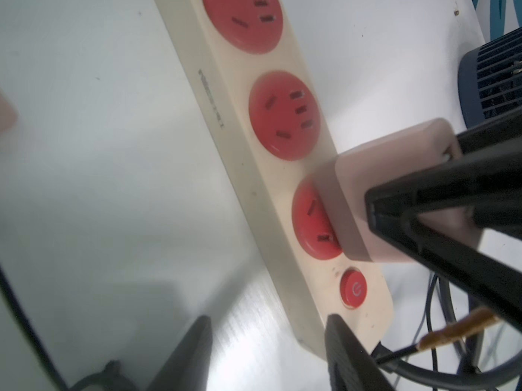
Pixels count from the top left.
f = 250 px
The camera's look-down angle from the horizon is 60°.
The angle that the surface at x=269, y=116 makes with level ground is 2°.
